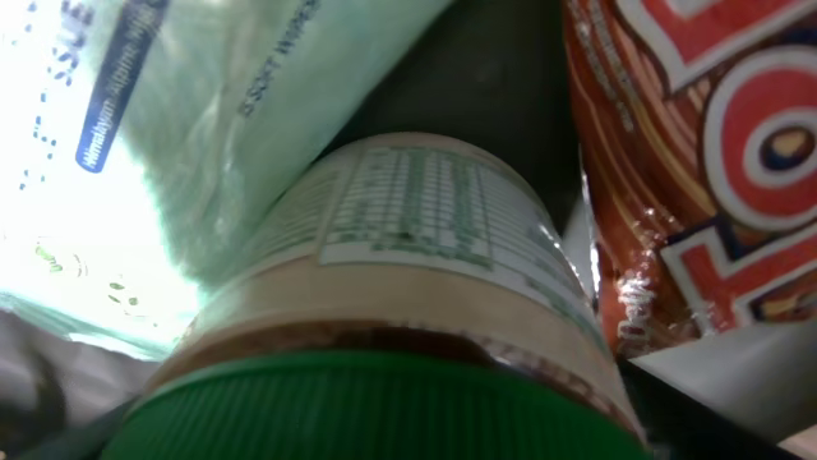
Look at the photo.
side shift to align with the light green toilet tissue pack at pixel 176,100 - Left by 4 cm
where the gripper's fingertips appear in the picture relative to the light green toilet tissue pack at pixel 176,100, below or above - Below
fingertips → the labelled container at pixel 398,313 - 5 cm
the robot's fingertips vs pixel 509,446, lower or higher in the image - Higher
